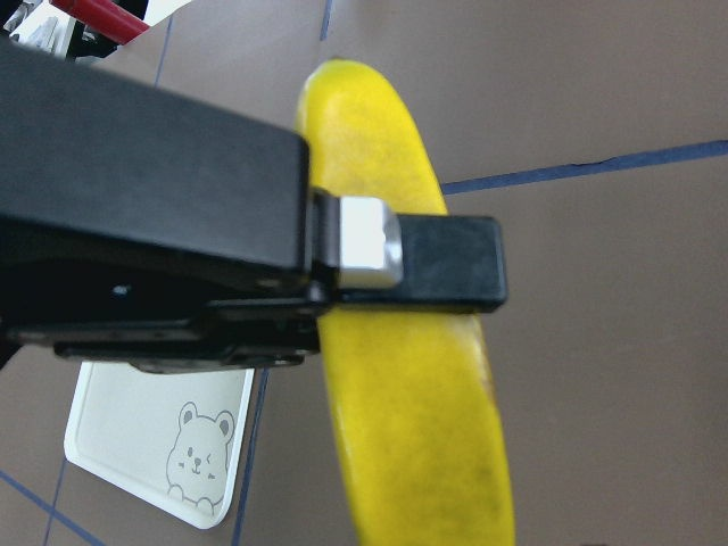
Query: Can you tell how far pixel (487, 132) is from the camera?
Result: 417 mm
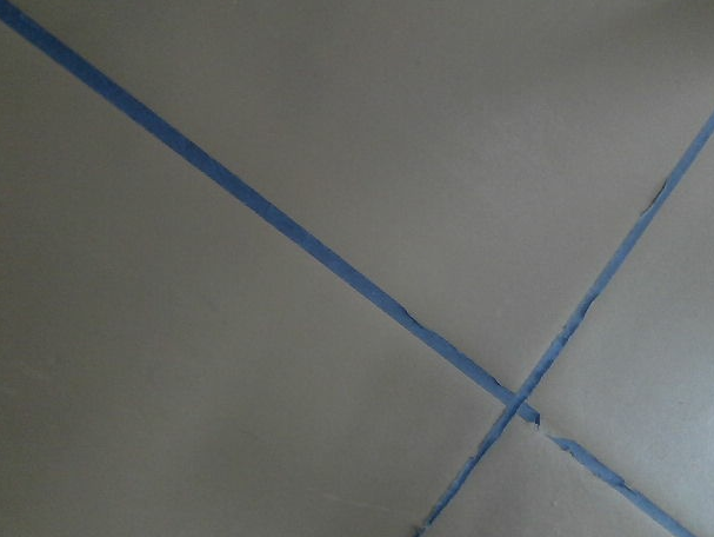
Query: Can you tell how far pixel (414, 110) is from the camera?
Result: 333 mm
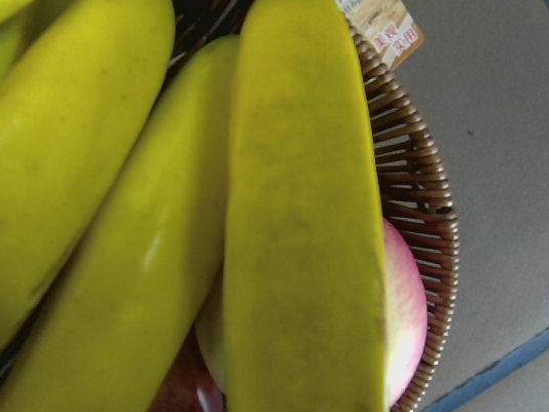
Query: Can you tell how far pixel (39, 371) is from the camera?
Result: 115 mm
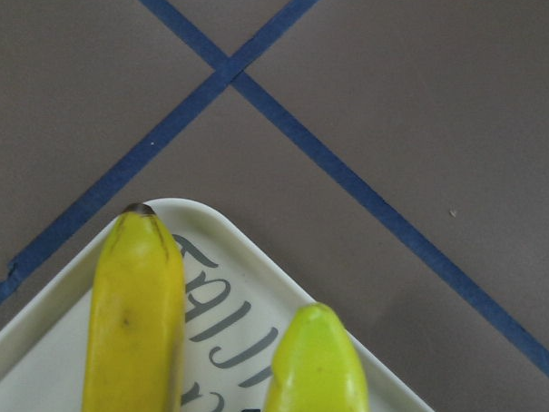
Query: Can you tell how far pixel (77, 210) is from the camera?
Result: 185 mm
